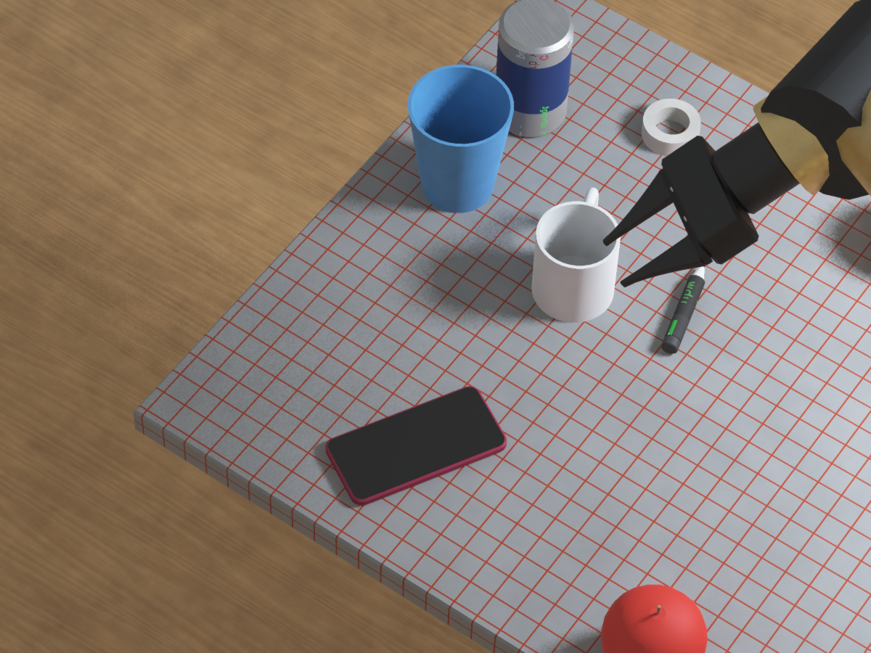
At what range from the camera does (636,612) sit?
7.201ft

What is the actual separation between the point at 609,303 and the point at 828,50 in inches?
17.52

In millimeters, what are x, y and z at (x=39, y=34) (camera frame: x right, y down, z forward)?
(-503, -371, 3604)

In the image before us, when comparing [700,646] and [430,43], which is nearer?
[700,646]

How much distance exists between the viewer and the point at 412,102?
2.446 m

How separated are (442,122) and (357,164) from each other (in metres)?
0.991

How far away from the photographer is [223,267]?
3397 millimetres

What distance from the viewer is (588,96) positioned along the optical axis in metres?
2.591

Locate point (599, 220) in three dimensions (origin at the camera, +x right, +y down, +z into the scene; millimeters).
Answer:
(140, -90, 2429)

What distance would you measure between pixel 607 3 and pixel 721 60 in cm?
17.0

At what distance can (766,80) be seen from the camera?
3.583 m

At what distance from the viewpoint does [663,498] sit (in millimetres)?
2343

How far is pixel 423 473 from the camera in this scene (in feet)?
7.686

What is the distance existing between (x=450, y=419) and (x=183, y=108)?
125.9 centimetres

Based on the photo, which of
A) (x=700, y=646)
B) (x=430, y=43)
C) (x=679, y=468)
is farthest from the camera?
(x=430, y=43)

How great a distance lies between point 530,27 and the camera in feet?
8.124

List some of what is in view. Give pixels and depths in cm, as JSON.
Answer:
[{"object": "marker", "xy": [684, 312], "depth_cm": 243.4}]

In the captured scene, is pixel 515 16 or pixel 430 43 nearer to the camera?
pixel 515 16
